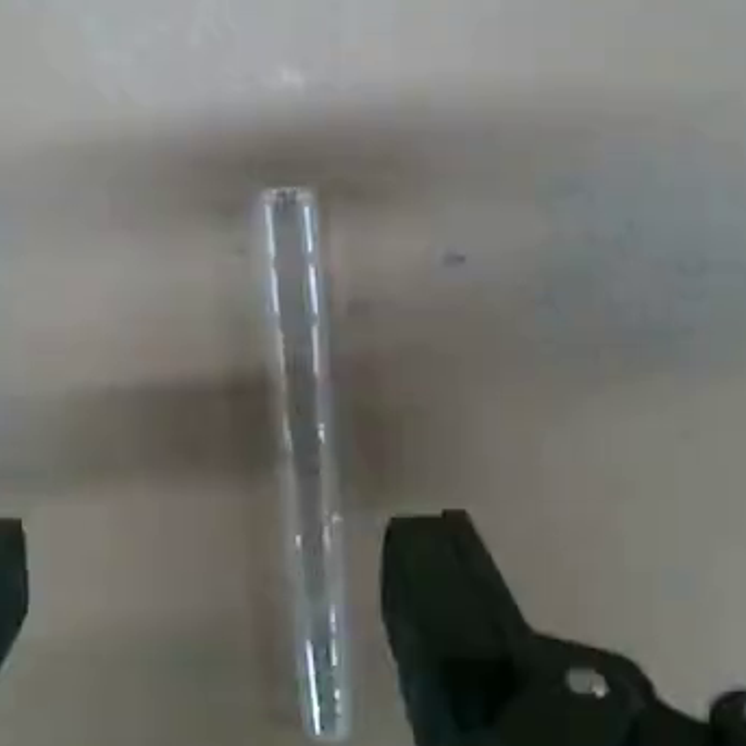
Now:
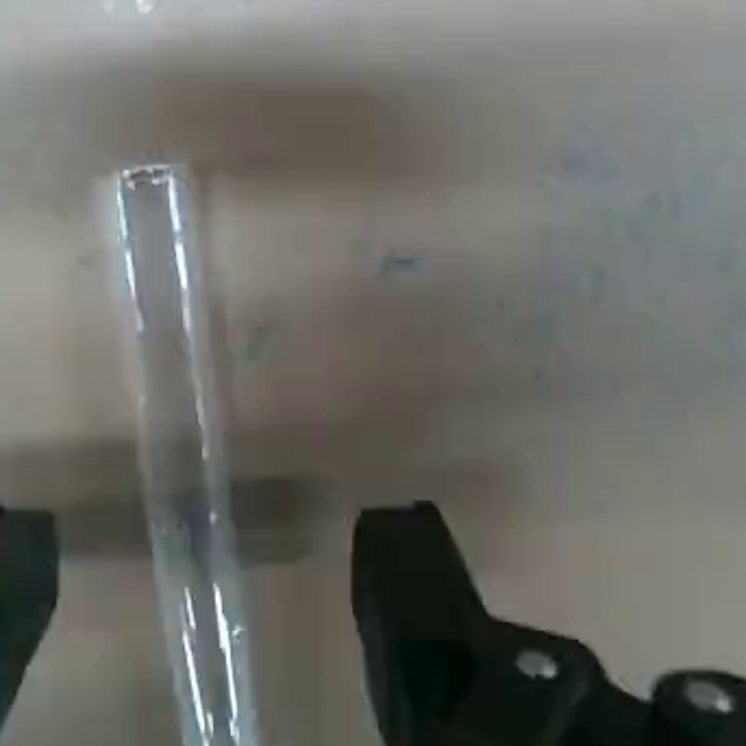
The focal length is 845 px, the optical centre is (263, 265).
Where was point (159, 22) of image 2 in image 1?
[303, 92]
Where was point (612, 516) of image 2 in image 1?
[600, 448]
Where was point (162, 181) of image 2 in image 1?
[297, 200]
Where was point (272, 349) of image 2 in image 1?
[366, 318]
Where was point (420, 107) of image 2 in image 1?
[474, 156]
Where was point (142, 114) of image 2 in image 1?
[286, 154]
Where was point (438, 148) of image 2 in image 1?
[485, 184]
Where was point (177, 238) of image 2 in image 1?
[304, 239]
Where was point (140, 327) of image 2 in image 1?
[275, 300]
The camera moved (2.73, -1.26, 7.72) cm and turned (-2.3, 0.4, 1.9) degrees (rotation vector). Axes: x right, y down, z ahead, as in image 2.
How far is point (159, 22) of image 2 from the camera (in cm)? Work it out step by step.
Match in image 1: (303, 92)
Lens distortion: small
Without the rotation = (303, 92) rotated by (2.3, -0.4, -1.9) degrees = (291, 55)
Parallax in x = 291 - 159 = 132 px
Pixels from centre = 291 - 263 = 28 px
Depth = (focal length × move right - pixels from centre × move ahead) / parallax = (845 × 2.73 - 28 × 7.72) / 132 = (2306.85 - 216.16) / 132 = 2090.69 / 132 = 15.8 cm
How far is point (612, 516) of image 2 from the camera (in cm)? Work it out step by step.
Match in image 1: (600, 448)
Lens distortion: small
Without the rotation = (600, 448) rotated by (2.3, -0.4, -1.9) degrees = (596, 401)
Parallax in y = 401 - 516 = -115 px
Pixels from centre = 401 - 265 = 136 px
Depth = (focal length × move down - pixels from centre × move ahead) / parallax = (845 × (-1.26) - 136 × 7.72) / (-115) = (-1064.7 - 1049.92) / (-115) = -2114.62 / (-115) = 18.4 cm
